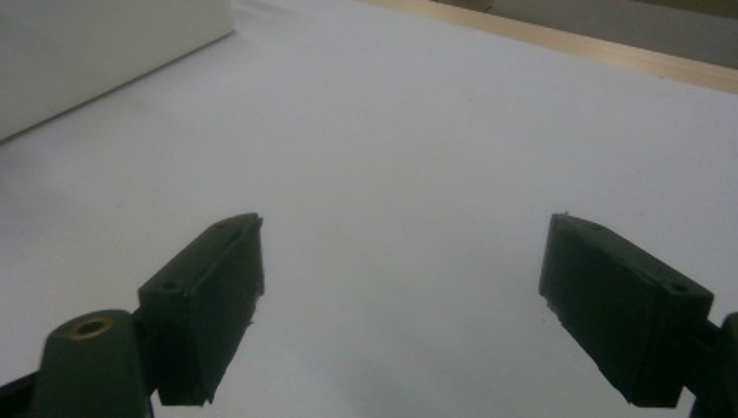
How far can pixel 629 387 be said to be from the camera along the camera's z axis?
0.07 metres

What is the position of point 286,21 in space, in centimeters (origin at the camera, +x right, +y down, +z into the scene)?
(-9.4, -21.4, 43.2)

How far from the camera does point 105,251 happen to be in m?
0.22

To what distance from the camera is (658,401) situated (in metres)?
0.07

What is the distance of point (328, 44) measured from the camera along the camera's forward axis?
39.0 cm

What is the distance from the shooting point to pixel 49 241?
0.757ft

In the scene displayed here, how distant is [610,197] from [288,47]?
0.32 m

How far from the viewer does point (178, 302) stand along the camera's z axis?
62 mm

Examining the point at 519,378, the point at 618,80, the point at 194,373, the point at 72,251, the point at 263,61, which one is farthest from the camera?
the point at 263,61

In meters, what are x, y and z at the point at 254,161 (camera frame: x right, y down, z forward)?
(-0.081, -0.034, 0.272)

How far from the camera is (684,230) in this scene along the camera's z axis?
0.22 metres

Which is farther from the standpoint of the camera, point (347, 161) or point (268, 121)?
point (268, 121)

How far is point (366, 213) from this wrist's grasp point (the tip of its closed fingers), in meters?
0.12

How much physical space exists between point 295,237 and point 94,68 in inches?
9.92

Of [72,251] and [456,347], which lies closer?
[456,347]

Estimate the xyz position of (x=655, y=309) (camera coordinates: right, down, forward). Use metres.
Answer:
(0.050, 0.018, 0.066)

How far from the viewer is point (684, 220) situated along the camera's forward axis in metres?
0.22

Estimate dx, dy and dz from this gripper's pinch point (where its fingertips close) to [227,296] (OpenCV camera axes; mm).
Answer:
(-37, 11, -37)

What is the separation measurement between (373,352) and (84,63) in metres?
0.33

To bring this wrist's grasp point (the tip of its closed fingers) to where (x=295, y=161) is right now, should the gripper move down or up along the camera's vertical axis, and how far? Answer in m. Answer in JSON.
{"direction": "up", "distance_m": 0.040}

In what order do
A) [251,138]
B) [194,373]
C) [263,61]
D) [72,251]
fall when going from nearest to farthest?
[194,373] < [72,251] < [251,138] < [263,61]

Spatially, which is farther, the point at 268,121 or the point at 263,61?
the point at 263,61

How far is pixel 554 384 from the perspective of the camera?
0.17 m

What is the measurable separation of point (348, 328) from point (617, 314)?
0.438ft

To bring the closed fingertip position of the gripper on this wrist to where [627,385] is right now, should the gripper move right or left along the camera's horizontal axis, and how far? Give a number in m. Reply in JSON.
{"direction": "right", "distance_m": 0.040}

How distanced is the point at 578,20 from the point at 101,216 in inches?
89.07

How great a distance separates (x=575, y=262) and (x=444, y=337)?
11.0cm
